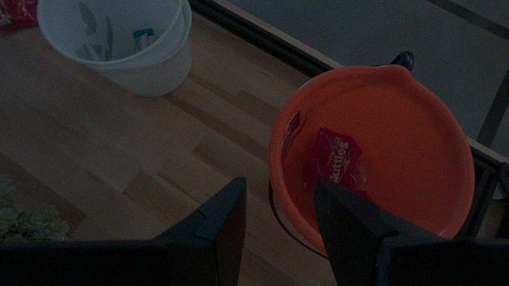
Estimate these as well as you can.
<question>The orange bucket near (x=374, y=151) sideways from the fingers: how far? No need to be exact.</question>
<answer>128 millimetres right</answer>
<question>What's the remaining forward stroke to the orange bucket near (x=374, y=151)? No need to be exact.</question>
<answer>195 millimetres</answer>
